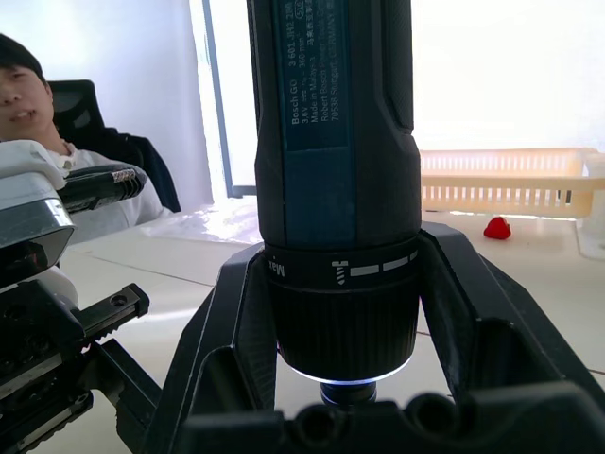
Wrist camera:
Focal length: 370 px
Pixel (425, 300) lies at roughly 8.5 cm from the camera.
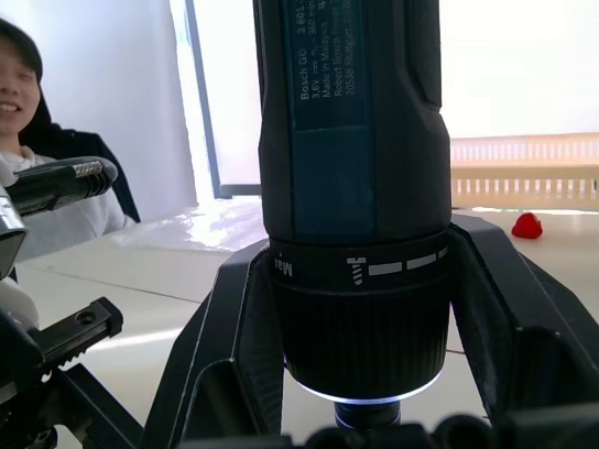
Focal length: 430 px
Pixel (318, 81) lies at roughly 7.2 cm from the camera.
